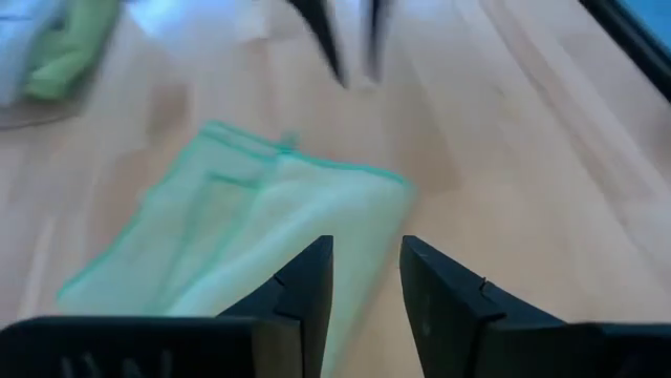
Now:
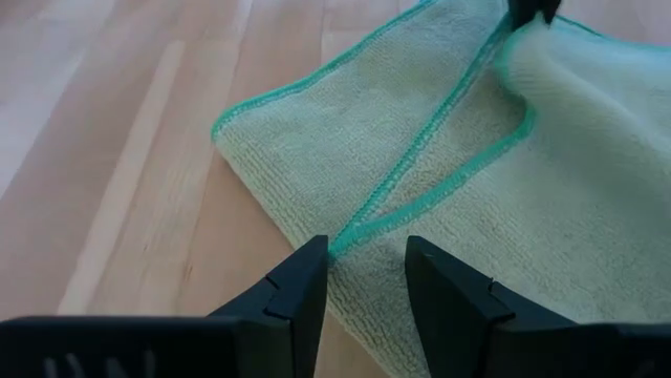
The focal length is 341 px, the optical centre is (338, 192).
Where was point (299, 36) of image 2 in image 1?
[124, 198]
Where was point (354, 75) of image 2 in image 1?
[153, 224]
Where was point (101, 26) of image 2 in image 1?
[1, 217]
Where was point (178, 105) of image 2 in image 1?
[53, 269]
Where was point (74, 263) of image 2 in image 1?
out of view
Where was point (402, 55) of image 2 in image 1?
[181, 203]
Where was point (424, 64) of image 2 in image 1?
[192, 208]
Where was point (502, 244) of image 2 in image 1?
hidden
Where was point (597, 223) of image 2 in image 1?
hidden
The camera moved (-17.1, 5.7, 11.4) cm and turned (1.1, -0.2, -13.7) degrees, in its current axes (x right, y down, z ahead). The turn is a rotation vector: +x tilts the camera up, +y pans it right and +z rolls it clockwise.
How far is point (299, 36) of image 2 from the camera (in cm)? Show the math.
In image 1: (124, 198)
Lens distortion: small
Corrected for the turn = (124, 198) rotated by (-1.1, 0.2, 13.7) degrees = (130, 154)
Shift in x = 130 - 299 = -169 px
Pixels from centre = 130 - 338 = -208 px
Depth = (focal length * move right - pixels from centre * move ahead) / shift = (341 * (-17.1) - (-208) * 11.4) / (-169) = (-5831.1 - (-2371.2)) / (-169) = -3459.9 / (-169) = 20.5 cm
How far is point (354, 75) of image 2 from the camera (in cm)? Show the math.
In image 1: (153, 224)
Lens distortion: small
Corrected for the turn = (153, 224) rotated by (-1.1, 0.2, 13.7) degrees = (151, 186)
Shift in x = 151 - 354 = -203 px
Pixels from centre = 151 - 338 = -187 px
Depth = (focal length * move right - pixels from centre * move ahead) / shift = (341 * (-17.1) - (-187) * 11.4) / (-203) = (-5831.1 - (-2131.8)) / (-203) = -3699.3 / (-203) = 18.2 cm
